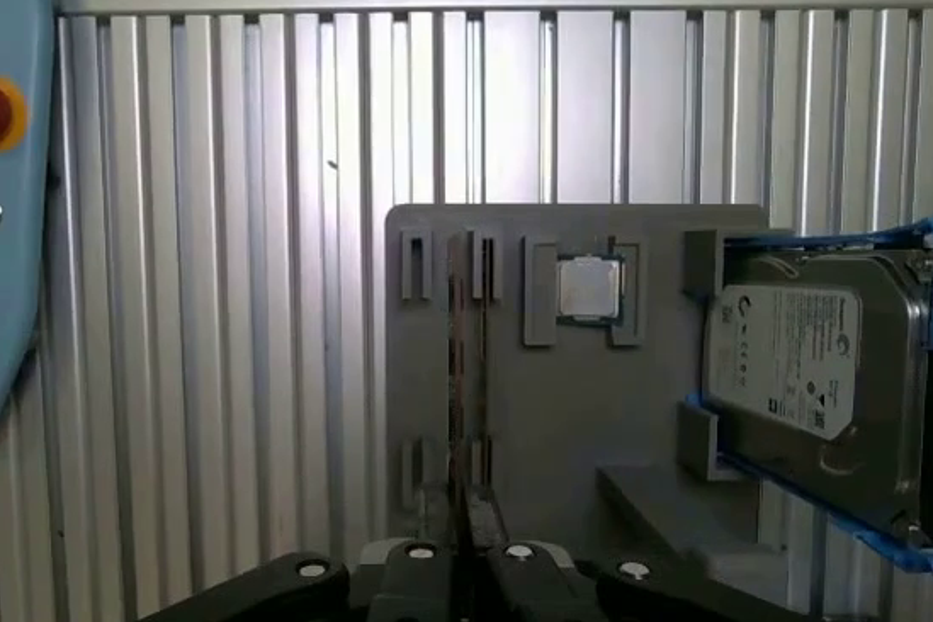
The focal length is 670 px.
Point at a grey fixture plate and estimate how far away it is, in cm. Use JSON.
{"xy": [542, 449], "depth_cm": 36.7}
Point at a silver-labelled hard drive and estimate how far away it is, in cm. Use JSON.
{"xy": [804, 381], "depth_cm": 27.3}
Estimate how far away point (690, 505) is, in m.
0.309
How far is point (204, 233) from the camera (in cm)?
36.5
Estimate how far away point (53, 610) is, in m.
0.382
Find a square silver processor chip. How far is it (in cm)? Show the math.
Position in the image: (592, 286)
Endpoints: (590, 255), (590, 322)
Size in pixels = 322 - 255 = 67 px
Physical size ~ 3.5 cm
Distance = focal length * physical size / size in pixels = 670 * 3.5 / 67 = 35.0 cm
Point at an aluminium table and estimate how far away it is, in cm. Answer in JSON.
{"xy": [233, 247], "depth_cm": 36.6}
